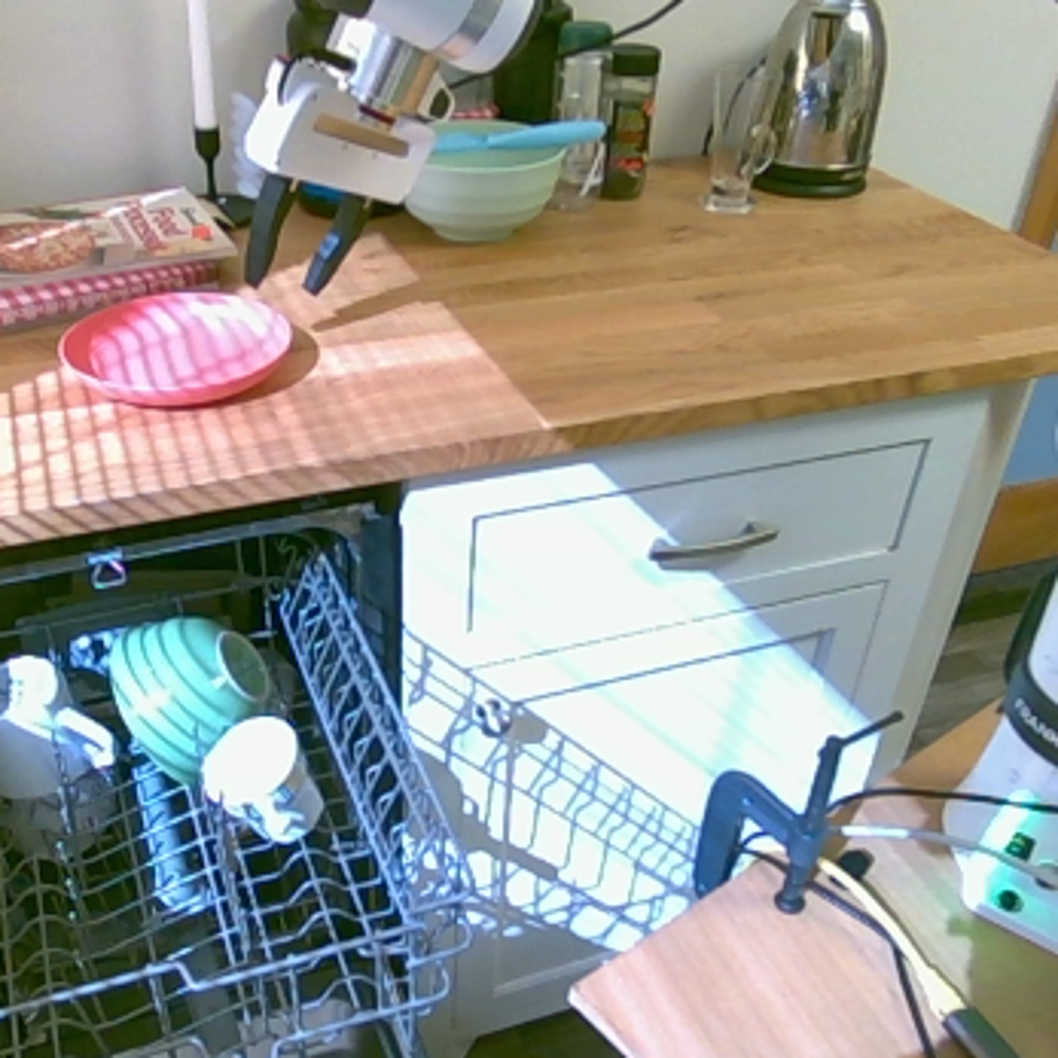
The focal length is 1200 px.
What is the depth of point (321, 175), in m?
0.972
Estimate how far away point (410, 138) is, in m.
1.035
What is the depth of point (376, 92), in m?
0.939
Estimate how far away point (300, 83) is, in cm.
90.3
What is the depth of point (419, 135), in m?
1.035
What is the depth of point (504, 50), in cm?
86.8
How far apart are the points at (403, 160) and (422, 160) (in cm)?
2.2
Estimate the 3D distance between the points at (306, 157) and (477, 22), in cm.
17.1
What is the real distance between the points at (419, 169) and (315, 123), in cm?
15.4
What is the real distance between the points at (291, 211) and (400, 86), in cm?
12.9
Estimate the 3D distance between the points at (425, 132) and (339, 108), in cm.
11.6
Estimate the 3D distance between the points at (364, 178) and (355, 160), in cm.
2.5
